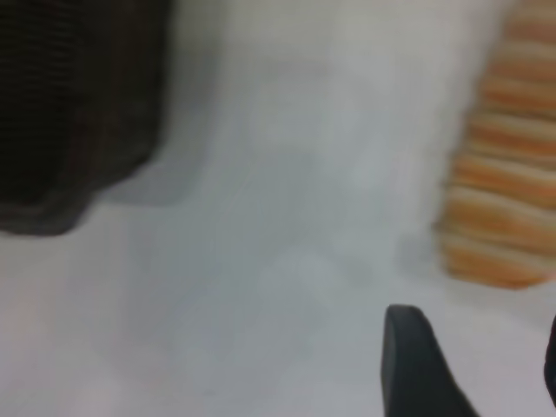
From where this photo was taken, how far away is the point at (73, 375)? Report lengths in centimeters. Around 37.0 cm
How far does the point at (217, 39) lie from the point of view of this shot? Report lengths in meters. Around 0.318 m
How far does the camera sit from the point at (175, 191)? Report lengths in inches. Around 13.2 in
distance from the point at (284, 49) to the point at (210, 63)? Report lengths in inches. Around 1.8 in
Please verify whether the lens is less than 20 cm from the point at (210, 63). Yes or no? No
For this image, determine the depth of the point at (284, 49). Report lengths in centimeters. Around 30.6 cm
